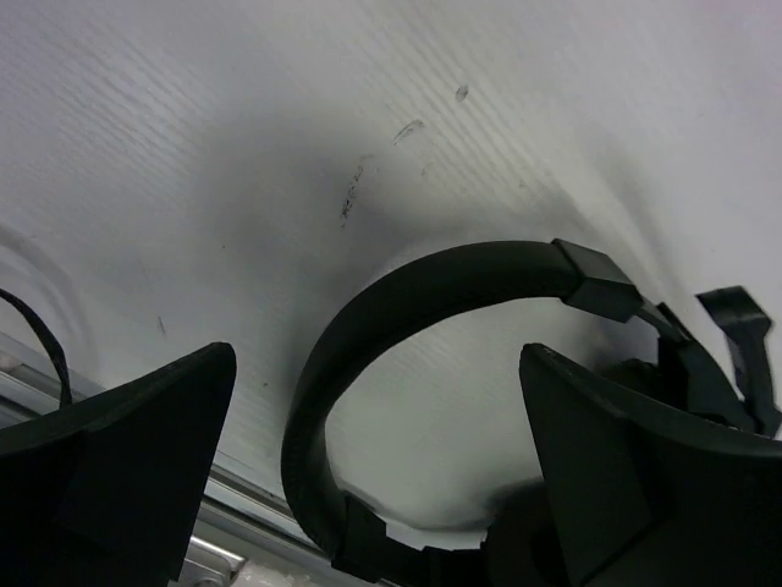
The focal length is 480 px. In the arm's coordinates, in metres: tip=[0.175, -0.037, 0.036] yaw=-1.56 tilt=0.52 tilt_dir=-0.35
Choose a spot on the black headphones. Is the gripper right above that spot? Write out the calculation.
Black headphones: pixel (452, 281)
Where the gripper would land: (375, 352)
Gap right in the picture ≈ 0.023 m
Gap up in the picture ≈ 0.022 m
Picture right, in the arm's axes = (cos(yaw), sin(yaw)) = (cos(-1.56), sin(-1.56)) = (0.011, -1.000)
Picture up, in the arm's axes = (-sin(yaw), cos(yaw)) = (1.000, 0.011)
Move = gap right * picture right + gap up * picture up = 0.023 * (0.011, -1.000) + 0.022 * (1.000, 0.011) = (0.022, -0.023) m
New position = tip + move = (0.175, -0.037) + (0.022, -0.023) = (0.197, -0.060) m
Length of the move = sqrt(0.022^2 + (-0.023)^2) = 0.032 m
Lined up (within 0.02 m)? 0.032 >= 0.02, so no
